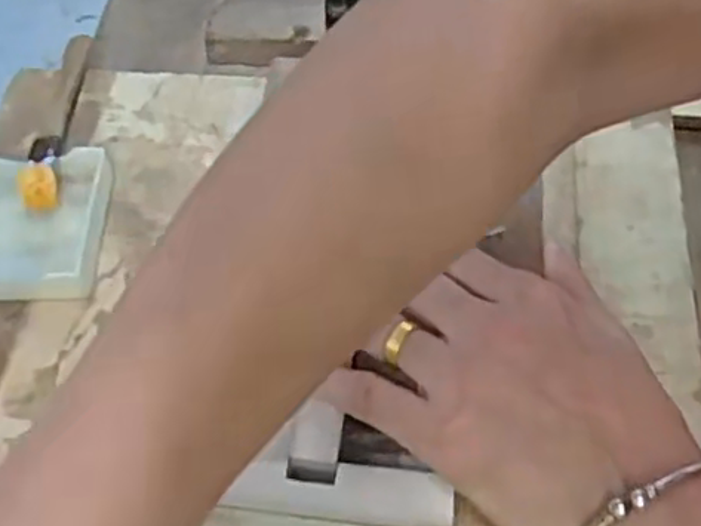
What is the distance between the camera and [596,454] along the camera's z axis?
0.271 m

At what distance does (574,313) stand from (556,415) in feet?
0.140

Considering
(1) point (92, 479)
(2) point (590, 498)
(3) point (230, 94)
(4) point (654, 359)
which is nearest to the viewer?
(1) point (92, 479)

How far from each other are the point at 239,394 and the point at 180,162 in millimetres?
245

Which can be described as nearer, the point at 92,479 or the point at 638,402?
the point at 92,479

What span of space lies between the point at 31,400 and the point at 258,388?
191mm

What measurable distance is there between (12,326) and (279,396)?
21.2 cm

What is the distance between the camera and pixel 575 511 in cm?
26.9

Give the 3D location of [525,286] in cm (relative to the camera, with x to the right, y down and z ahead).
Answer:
(6.0, 0.8, 30.5)

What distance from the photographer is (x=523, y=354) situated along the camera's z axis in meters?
0.288

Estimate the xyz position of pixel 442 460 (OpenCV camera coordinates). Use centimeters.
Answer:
(3.0, 6.4, 28.6)

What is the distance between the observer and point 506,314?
0.298 metres

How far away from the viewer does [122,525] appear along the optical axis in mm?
174

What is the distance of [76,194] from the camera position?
40.0 cm

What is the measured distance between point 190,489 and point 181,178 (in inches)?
9.51

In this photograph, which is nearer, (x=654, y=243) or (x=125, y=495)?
(x=125, y=495)

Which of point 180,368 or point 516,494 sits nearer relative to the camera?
point 180,368

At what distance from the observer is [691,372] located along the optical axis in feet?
1.122

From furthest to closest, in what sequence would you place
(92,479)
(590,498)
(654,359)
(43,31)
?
(43,31)
(654,359)
(590,498)
(92,479)

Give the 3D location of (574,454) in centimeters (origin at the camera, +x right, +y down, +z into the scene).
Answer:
(6.8, 5.8, 27.1)

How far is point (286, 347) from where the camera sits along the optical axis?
0.187 metres

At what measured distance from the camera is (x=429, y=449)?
0.289 metres
